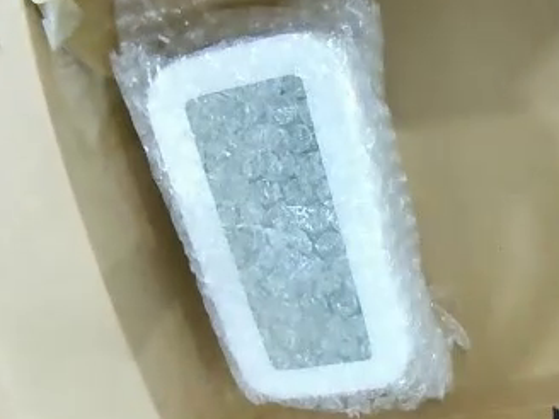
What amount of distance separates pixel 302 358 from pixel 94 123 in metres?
0.112

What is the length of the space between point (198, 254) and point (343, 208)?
5.5 cm

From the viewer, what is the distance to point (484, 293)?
0.265 m

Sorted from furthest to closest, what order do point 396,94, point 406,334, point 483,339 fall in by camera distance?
point 483,339
point 396,94
point 406,334

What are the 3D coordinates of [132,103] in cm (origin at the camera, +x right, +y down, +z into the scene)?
(-5.0, -3.6, 20.4)

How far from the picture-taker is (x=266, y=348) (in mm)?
227

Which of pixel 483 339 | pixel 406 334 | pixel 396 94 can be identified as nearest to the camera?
pixel 406 334

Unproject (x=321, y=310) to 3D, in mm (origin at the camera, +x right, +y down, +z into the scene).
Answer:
(14, 36, 217)

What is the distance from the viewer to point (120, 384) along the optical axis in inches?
8.48

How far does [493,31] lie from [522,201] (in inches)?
2.87

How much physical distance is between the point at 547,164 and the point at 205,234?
14.1cm

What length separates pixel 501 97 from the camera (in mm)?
234

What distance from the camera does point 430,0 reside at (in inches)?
8.94

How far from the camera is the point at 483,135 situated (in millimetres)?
241

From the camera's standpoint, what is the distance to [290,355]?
22.6 cm

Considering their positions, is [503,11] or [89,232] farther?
[503,11]

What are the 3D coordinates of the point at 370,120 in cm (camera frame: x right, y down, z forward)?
(2.9, -2.9, 19.8)

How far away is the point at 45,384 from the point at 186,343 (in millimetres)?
64

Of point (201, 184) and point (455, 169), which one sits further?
point (455, 169)

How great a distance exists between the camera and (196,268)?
22.2 cm

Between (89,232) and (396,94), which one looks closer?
(89,232)

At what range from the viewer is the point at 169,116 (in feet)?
0.660

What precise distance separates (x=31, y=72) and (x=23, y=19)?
0.017 m
